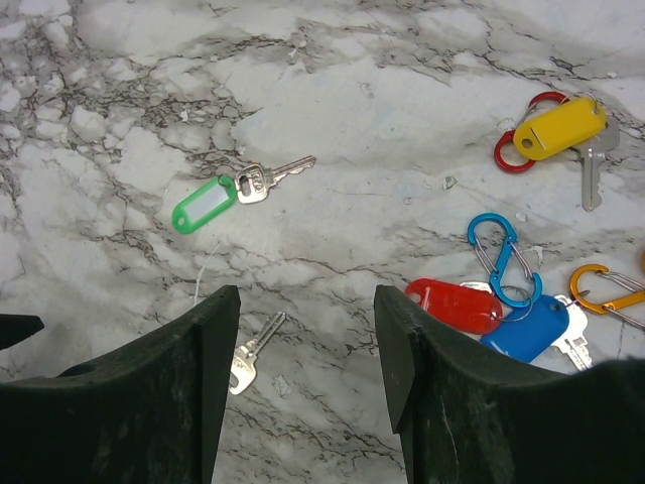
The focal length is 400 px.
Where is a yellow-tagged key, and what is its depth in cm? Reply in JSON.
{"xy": [576, 120], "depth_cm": 20.1}
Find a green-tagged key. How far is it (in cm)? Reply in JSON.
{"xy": [207, 202], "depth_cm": 25.2}
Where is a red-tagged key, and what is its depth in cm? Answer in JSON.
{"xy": [469, 310], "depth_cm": 19.5}
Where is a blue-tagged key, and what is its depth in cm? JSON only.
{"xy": [522, 335], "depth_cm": 18.9}
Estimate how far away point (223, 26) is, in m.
0.286
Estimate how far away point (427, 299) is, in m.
0.204
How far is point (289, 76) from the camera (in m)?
0.262
